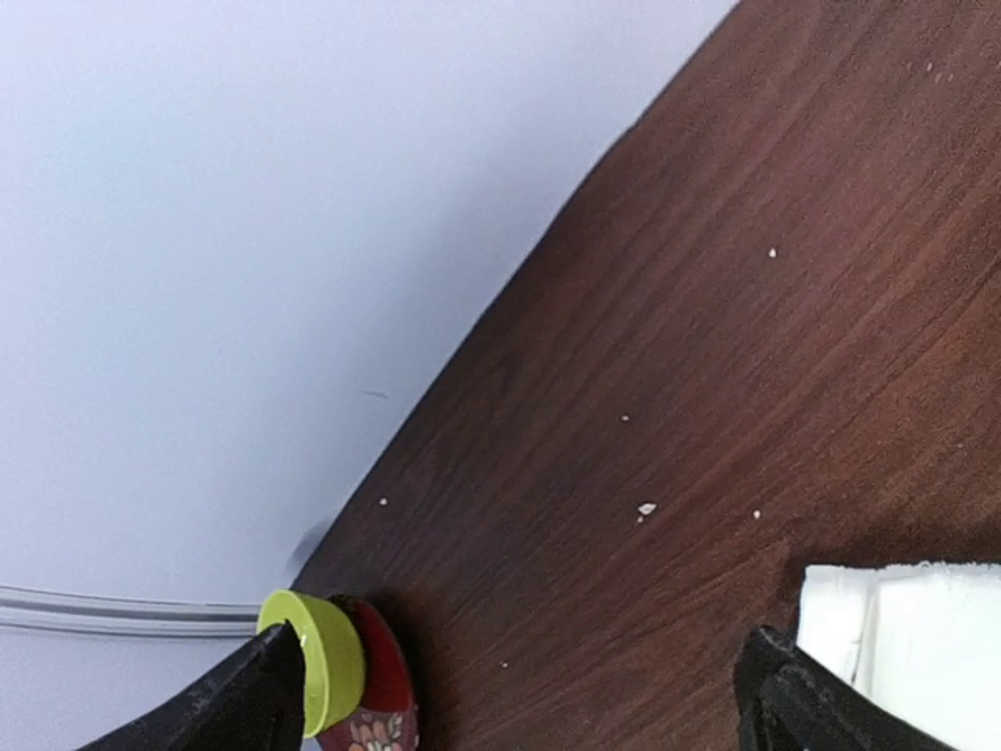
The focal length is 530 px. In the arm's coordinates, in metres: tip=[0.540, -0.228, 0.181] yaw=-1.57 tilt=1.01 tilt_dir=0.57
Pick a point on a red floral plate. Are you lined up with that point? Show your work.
Red floral plate: pixel (383, 723)
Spot straight below the gripper: (747, 610)
Offset right in the image ≈ -0.255 m
Offset up in the image ≈ -0.093 m
Image right, in the arm's axes = (cos(yaw), sin(yaw)) = (cos(-1.57), sin(-1.57)) = (0.001, -1.000)
Image up, in the arm's axes = (-sin(yaw), cos(yaw)) = (1.000, 0.001)
Move = offset right * image right + offset up * image up = -0.255 * (0.001, -1.000) + (-0.093) * (1.000, 0.001) = (-0.093, 0.255) m
Goal = tip + move = (0.540, -0.228) + (-0.093, 0.255) = (0.447, 0.027) m
Distance to move = sqrt((-0.093)^2 + 0.255^2) = 0.271 m
Lined up (within 0.02 m)? 0.271 >= 0.02, so no
